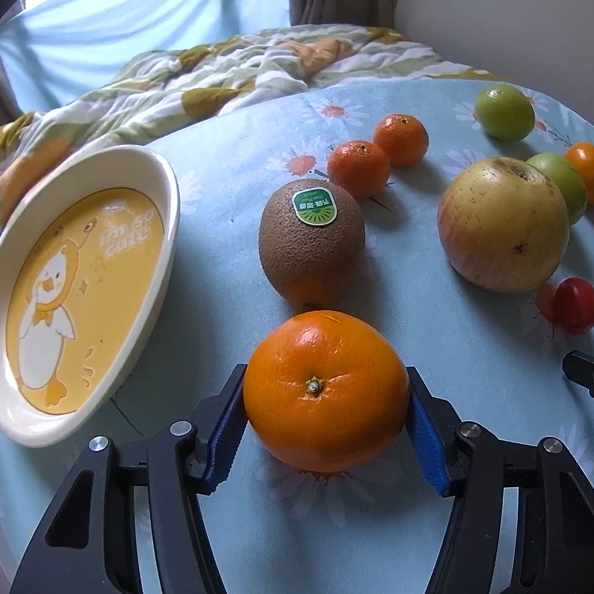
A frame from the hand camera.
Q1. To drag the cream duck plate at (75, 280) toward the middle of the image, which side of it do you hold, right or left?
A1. right

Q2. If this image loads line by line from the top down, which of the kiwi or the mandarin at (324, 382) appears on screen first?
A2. the kiwi

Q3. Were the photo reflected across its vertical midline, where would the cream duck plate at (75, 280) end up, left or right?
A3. right

